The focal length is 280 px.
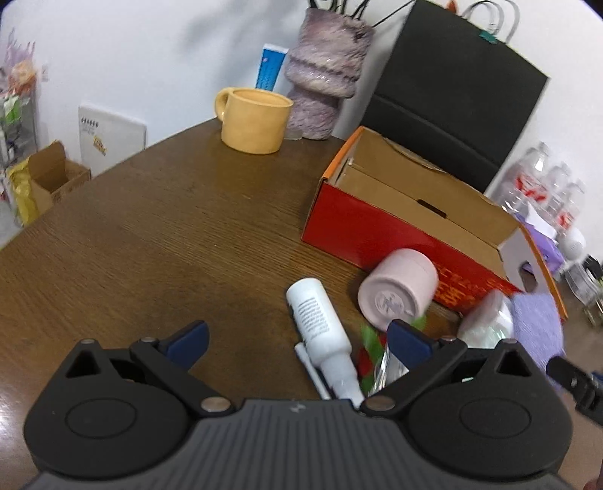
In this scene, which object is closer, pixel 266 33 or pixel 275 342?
pixel 275 342

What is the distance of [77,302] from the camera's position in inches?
6.20

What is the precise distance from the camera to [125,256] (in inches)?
7.93

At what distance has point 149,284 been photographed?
19.2 cm

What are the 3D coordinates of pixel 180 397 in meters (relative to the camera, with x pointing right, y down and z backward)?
(-0.030, 0.037, -0.061)

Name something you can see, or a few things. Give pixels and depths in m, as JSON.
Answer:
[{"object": "yellow mug", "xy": [254, 120], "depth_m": 0.348}, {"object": "thin white pen-like stick", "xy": [310, 368], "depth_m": 0.176}, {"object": "white bottle", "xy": [320, 328], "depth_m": 0.182}, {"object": "wooden table", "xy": [150, 233], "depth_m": 0.227}]

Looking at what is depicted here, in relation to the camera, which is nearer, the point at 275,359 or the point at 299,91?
the point at 275,359

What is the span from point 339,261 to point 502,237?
353 millimetres

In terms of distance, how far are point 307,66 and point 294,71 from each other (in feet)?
0.088

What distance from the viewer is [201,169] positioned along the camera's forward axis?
0.320 m

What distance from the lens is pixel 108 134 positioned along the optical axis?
0.758 metres

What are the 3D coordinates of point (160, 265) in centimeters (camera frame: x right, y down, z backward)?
(-11.1, 1.0, -20.7)

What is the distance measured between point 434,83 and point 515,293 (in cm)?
33.8

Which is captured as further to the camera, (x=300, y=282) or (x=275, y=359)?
(x=300, y=282)

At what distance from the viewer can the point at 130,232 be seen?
22.0 centimetres

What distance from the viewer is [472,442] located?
4.0 cm

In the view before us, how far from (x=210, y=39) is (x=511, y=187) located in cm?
75.5

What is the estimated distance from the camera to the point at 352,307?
236 millimetres
